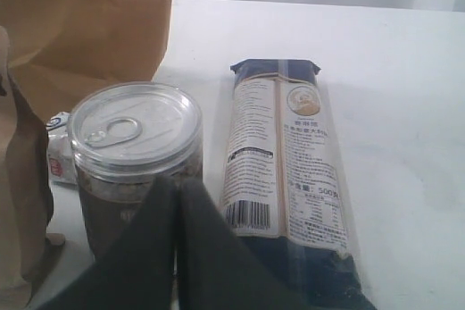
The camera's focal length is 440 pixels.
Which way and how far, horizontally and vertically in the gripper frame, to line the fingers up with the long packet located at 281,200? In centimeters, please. 7.8 right, 11.4 down
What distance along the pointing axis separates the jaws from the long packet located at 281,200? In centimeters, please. 17.2
